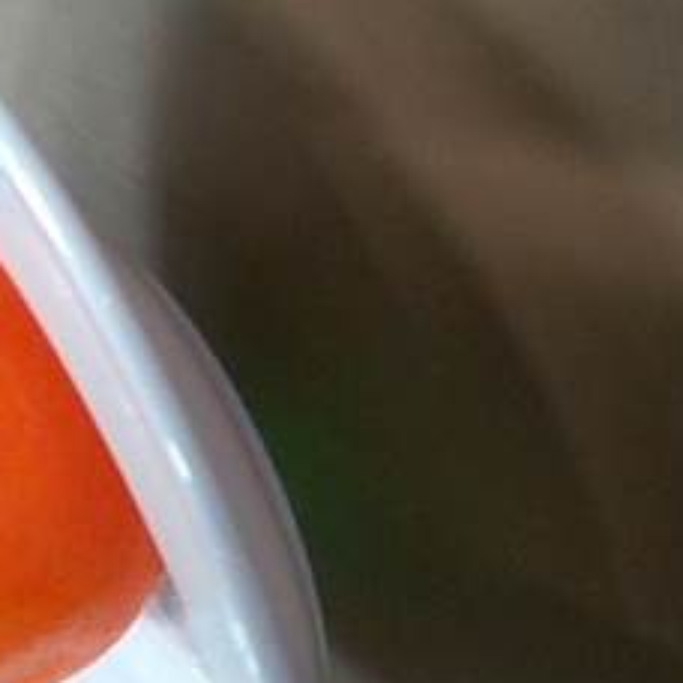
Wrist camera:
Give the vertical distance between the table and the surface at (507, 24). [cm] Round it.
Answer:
0 cm.
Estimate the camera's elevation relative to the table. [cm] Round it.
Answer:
9 cm.
